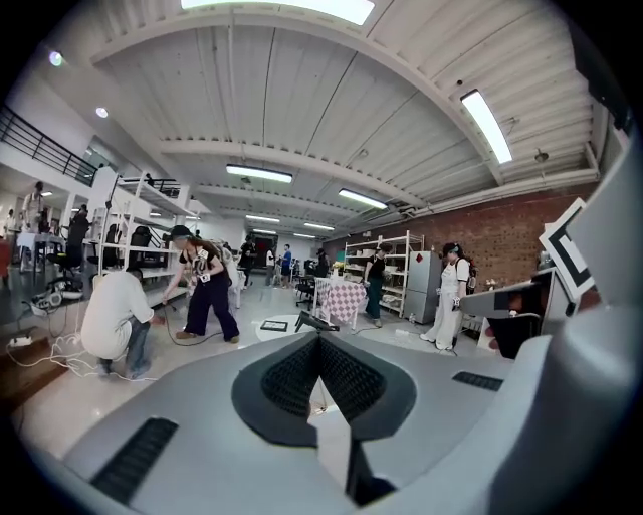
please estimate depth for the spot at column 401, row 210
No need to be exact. 351cm
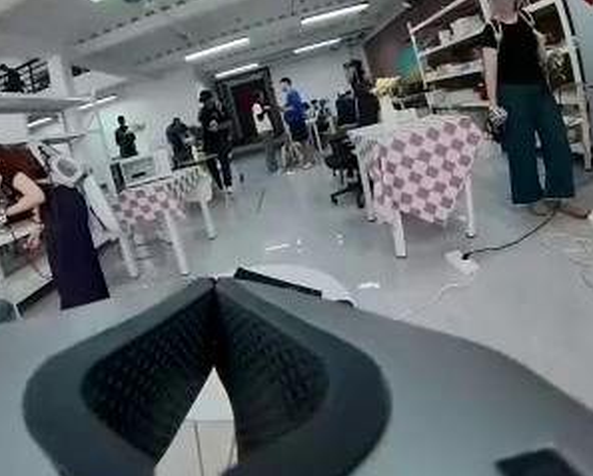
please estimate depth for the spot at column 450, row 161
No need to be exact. 176cm
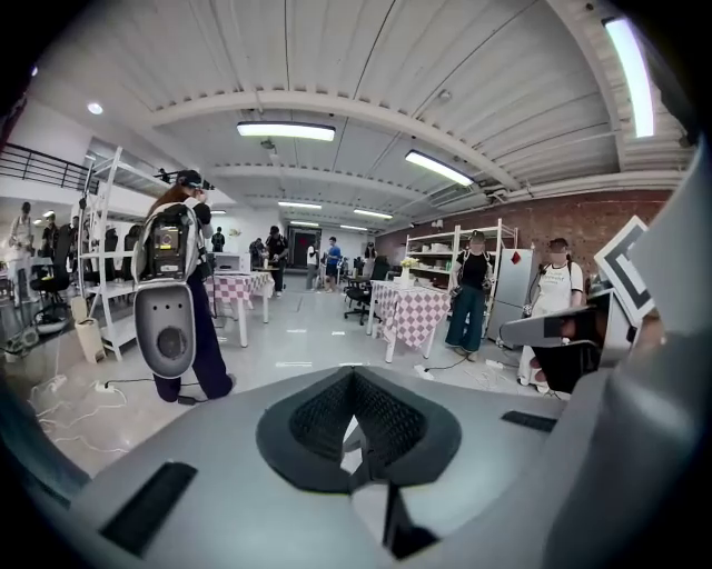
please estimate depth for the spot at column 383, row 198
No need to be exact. 421cm
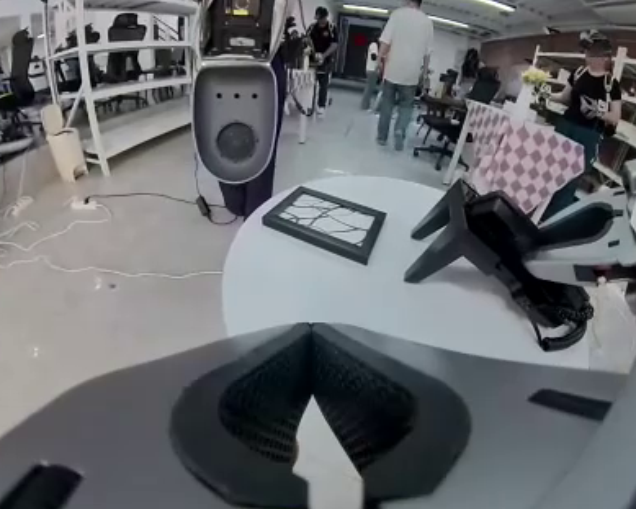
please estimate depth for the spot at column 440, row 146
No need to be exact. 278cm
